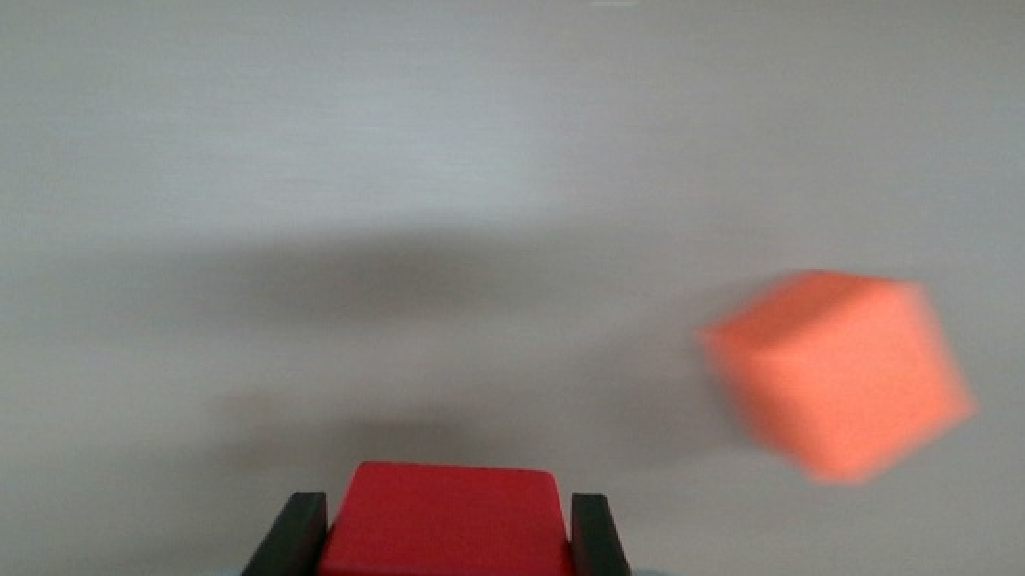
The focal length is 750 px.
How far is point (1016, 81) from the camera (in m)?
0.295
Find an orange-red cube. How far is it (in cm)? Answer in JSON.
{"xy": [835, 363], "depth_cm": 23.5}
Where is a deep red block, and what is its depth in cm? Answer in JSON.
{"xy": [446, 565], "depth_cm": 13.9}
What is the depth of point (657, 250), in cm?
27.8
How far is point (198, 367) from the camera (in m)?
0.258
